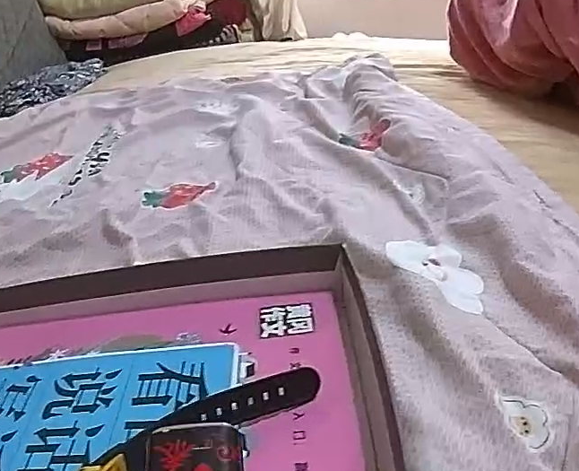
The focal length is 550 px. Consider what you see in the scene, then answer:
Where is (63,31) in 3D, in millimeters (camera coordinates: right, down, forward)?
(-749, -774, 1769)

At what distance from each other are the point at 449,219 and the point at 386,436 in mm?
280

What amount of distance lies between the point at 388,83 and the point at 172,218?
0.410 metres

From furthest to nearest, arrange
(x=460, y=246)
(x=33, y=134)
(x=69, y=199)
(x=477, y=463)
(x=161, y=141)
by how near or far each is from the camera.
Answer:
(x=33, y=134) → (x=161, y=141) → (x=69, y=199) → (x=460, y=246) → (x=477, y=463)

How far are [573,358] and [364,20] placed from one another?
2.786m

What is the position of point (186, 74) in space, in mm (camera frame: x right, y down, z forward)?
(-238, -415, 1335)

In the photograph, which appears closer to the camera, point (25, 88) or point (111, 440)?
point (111, 440)

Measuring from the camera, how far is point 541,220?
0.453 meters

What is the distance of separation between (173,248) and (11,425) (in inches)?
8.32

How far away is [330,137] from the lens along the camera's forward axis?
670 mm

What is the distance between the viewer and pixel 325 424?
0.239 metres

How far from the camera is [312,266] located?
1.133 ft

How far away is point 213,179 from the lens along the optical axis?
1.839ft

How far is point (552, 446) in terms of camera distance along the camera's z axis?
229 mm

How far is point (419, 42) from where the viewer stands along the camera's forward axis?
1.589 m

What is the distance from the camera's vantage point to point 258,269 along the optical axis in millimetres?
346

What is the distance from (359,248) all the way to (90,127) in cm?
58.5

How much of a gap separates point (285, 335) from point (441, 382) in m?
0.092

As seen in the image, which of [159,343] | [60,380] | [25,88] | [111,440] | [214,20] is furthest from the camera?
[214,20]

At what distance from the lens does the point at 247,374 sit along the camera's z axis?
0.278 metres

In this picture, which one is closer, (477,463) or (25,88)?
(477,463)

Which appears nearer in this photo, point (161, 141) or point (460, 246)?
point (460, 246)

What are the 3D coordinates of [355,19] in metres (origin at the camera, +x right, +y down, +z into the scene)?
(0.375, -1.162, 2.764)
